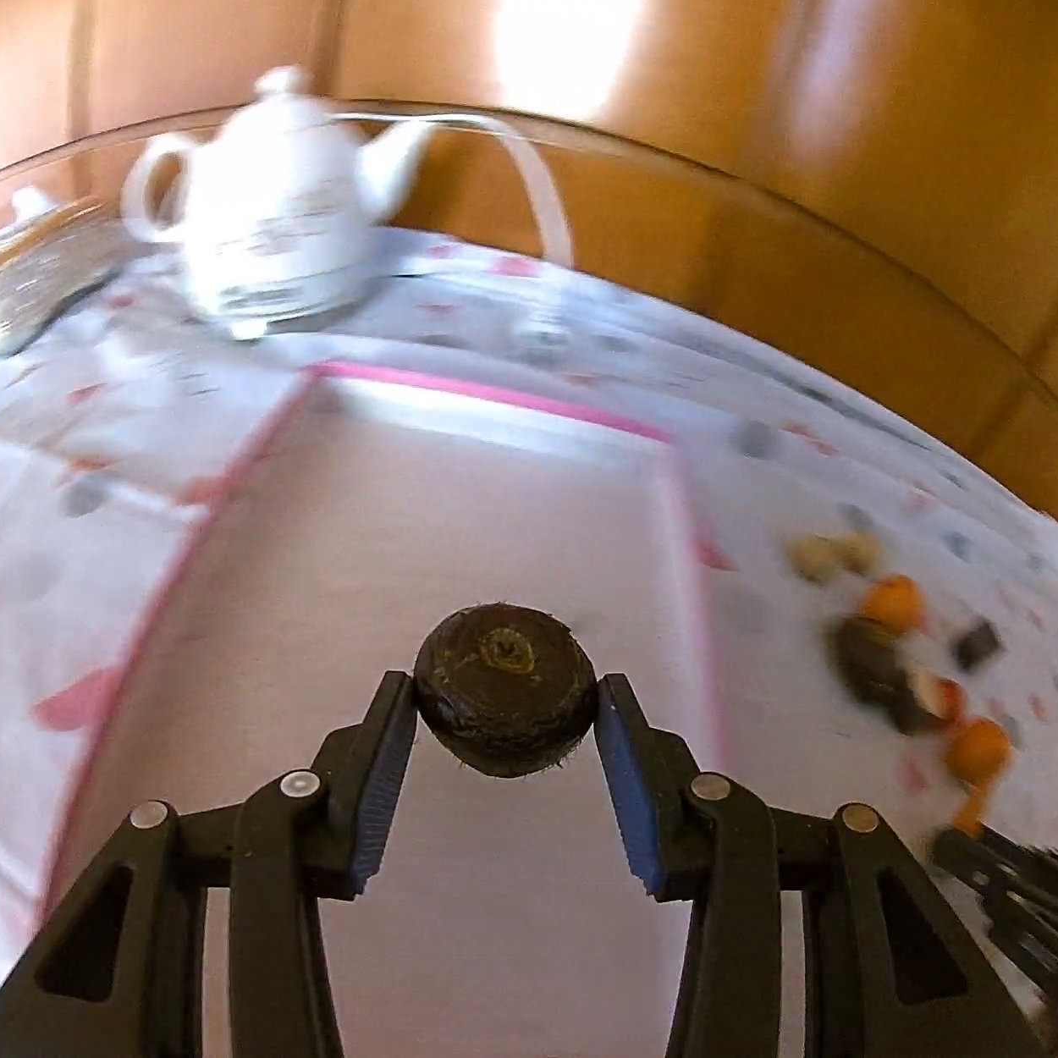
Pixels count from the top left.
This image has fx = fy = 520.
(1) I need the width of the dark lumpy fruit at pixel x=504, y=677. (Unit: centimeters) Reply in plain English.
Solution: The dark lumpy fruit at pixel x=504, y=677 is approximately 4.1 cm in width.
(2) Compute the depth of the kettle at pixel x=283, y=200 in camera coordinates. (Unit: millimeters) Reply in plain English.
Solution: In camera coordinates, the kettle at pixel x=283, y=200 has a depth of 248 mm.
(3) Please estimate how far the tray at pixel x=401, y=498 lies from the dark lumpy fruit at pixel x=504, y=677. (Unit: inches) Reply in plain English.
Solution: Taking depth into account, the tray at pixel x=401, y=498 and the dark lumpy fruit at pixel x=504, y=677 are 5.4 in apart.
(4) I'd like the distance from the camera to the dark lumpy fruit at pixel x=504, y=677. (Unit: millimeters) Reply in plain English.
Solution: The z-distance from the camera to the dark lumpy fruit at pixel x=504, y=677 is 108 mm.
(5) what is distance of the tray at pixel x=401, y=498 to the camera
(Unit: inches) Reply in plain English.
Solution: Relative to the camera, the tray at pixel x=401, y=498 sits at a depth of 8.9 in.
